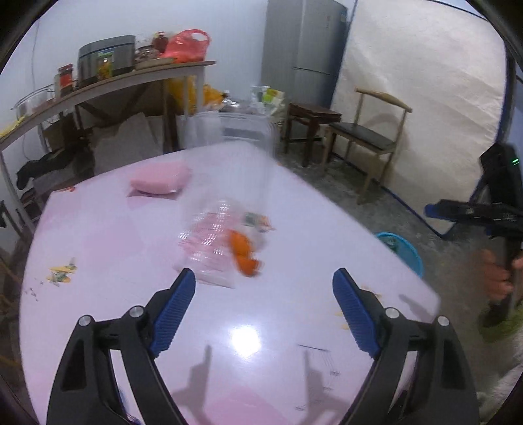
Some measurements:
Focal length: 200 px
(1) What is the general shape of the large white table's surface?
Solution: Rectangular with rounded corners.
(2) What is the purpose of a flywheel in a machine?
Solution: A flywheel stores rotational energy and helps to keep the speed of the machine steady.
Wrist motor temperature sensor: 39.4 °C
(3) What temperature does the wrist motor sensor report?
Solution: The wrist motor sensor reports a temperature of 39.4 °C.
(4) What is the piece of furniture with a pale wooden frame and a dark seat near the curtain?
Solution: It is a chair.
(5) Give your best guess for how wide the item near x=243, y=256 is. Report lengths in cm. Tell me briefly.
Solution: 2.4 centimeters or so.
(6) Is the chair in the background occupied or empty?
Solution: The chair in the background is empty.
